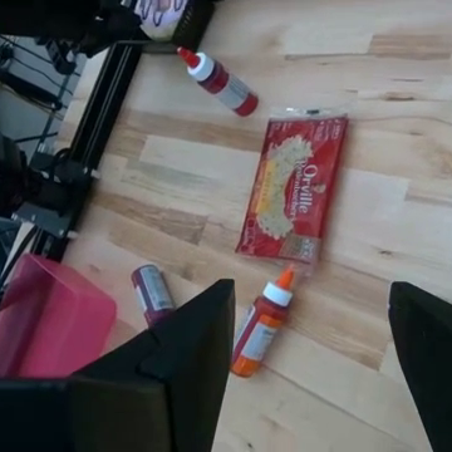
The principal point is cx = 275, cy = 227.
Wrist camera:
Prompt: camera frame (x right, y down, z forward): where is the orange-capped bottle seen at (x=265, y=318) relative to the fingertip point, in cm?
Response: (-2.0, 6.9, 28.7)

